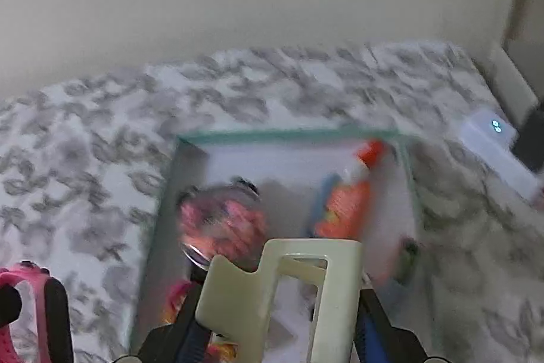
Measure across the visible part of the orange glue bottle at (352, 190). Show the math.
Actual size ≈ 3.4 cm
Edge pixels: (336, 183), (370, 199)
Size in pixels = √((370 − 336)² + (199 − 183)²) = 38 px
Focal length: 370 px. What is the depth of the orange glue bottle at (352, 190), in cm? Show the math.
Depth = focal length × actual size / size in pixels = 370 × 3.4 / 38 = 33.1 cm
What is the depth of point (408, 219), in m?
0.322
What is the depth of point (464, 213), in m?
0.324
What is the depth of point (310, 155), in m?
0.376
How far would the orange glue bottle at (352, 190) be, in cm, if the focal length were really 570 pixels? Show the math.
Depth = focal length × actual size / size in pixels = 570 × 3.4 / 38 = 51.0 cm
